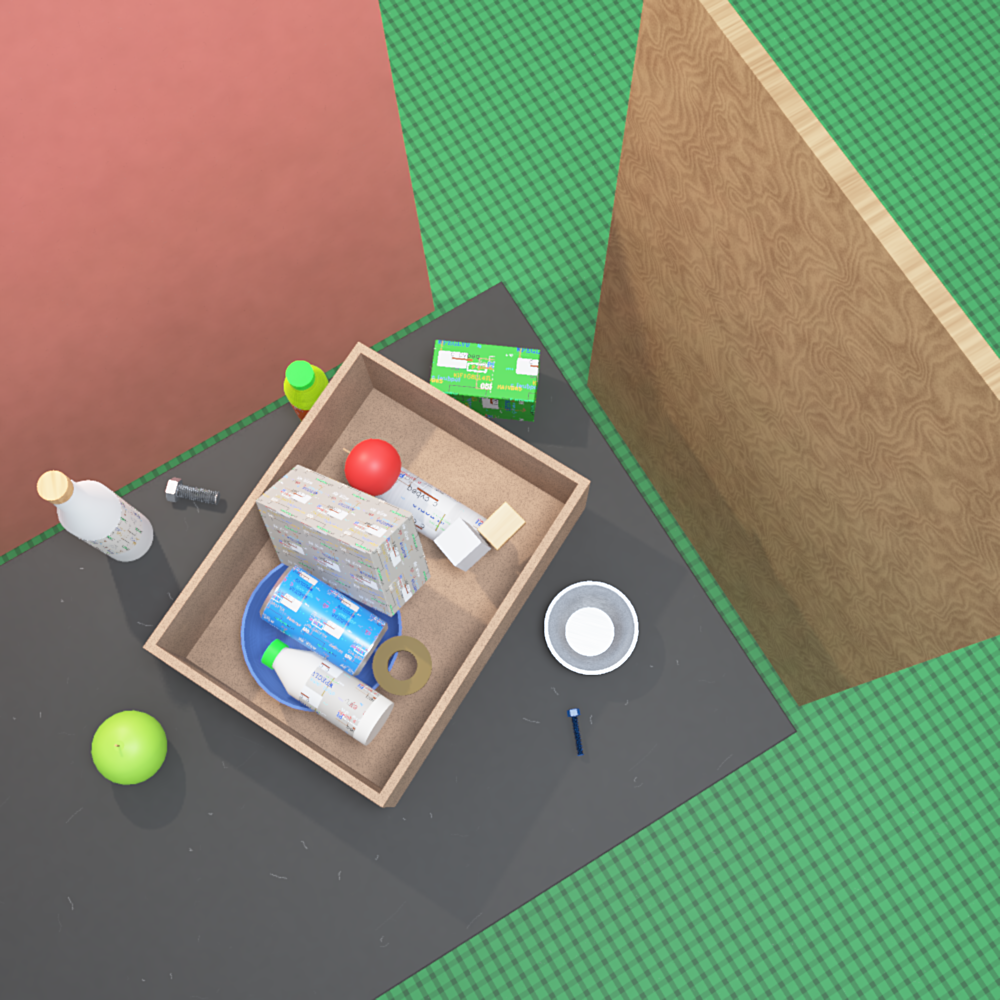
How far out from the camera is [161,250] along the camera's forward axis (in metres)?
1.528

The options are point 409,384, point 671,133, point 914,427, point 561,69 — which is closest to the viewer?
point 914,427

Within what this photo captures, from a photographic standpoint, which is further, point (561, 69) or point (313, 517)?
point (561, 69)

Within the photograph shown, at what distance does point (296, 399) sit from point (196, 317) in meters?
0.458

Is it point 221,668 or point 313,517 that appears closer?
point 313,517

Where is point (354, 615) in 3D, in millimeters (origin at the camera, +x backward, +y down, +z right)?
(-1248, 120, -151)

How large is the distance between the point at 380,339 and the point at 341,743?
3.221ft

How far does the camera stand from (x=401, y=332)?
2159mm

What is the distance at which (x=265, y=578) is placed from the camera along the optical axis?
52.15 inches

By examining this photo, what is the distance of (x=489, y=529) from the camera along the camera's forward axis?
1322mm

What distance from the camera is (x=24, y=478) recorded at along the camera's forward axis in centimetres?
186.9

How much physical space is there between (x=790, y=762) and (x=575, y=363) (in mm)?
770

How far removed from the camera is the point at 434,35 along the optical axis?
7.567 ft

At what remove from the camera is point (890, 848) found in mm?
1926

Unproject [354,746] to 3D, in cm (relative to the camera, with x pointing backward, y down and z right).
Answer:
(-134.0, 27.4, -16.2)

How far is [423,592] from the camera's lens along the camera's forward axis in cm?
138.1

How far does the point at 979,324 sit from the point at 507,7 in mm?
1065

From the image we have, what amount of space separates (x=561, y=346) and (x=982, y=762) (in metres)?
0.988

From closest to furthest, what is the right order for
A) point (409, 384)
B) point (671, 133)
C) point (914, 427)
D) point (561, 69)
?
point (914, 427), point (671, 133), point (409, 384), point (561, 69)

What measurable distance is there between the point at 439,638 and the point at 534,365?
1.076ft

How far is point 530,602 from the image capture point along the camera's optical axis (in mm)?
1379

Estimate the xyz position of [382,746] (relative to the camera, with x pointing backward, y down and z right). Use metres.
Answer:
(-1.339, 0.274, -0.130)
